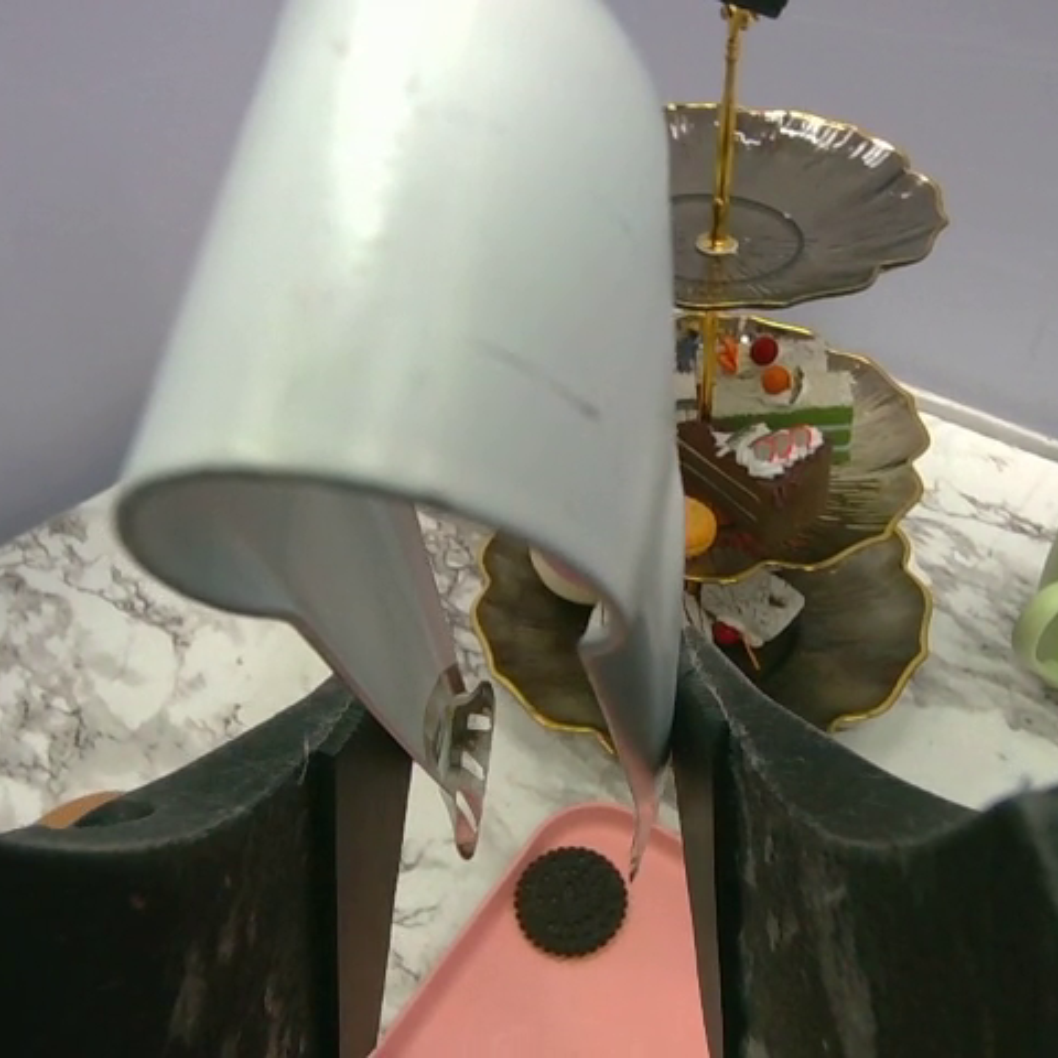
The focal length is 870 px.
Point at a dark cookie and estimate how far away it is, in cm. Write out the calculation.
Pixel: (571, 893)
Opposite edges: (531, 863), (608, 939)
Span in the image = √((608 - 531)² + (939 - 863)²) = 108 px
Actual span ≈ 4.8 cm
Depth = focal length × actual span / span in the image = 870 × 4.8 / 108 = 38.7 cm
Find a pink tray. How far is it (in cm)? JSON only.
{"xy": [499, 1001], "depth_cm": 35.5}
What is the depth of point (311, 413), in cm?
6.9
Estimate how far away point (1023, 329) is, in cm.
59.5
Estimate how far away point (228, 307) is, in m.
0.07
